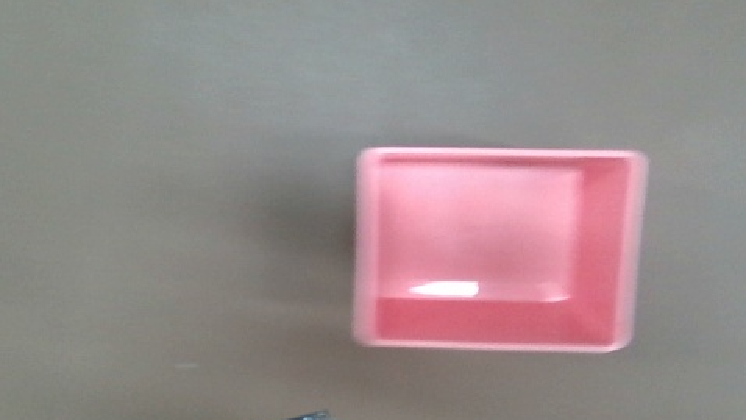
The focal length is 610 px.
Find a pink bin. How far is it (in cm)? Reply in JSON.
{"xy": [492, 249], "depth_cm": 39.1}
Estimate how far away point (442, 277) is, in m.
0.40
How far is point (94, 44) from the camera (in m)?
0.39
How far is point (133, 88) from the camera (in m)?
0.39
